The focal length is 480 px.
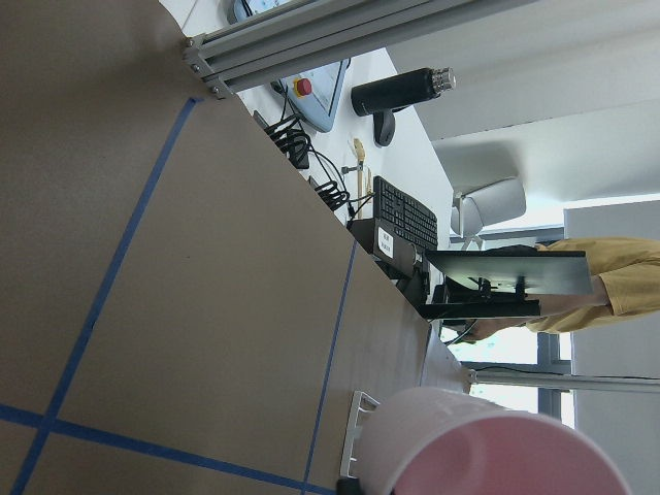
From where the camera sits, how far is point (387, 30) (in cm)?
43.5

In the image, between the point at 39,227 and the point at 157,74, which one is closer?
the point at 39,227

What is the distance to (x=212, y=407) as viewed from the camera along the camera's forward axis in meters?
0.52

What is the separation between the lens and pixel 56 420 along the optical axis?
0.38 m

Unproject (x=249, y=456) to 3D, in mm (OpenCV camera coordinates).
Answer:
(-96, 244, 567)

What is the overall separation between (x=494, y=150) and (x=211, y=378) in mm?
2187

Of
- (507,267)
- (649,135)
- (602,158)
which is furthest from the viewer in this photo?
(602,158)

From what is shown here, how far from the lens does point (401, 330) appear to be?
1.00 m

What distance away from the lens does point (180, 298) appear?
0.49 m

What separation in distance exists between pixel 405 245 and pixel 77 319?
85.1 centimetres

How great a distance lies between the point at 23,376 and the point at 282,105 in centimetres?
62.6

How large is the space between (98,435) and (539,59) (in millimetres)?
2444

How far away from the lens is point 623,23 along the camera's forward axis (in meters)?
2.07

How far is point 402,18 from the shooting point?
0.42 metres

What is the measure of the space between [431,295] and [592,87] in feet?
4.40

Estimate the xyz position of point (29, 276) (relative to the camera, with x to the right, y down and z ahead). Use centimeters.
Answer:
(-23.0, 2.0, 36.5)

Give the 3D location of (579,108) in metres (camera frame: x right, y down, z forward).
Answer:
(1.088, -0.620, 2.095)

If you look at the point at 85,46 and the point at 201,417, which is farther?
the point at 201,417

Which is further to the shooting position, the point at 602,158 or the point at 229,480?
the point at 602,158

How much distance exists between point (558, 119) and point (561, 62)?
29.4cm

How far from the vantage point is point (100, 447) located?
0.41m

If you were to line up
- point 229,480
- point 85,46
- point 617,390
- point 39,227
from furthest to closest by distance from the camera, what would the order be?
point 617,390
point 229,480
point 85,46
point 39,227

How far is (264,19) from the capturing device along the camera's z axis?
46.7cm
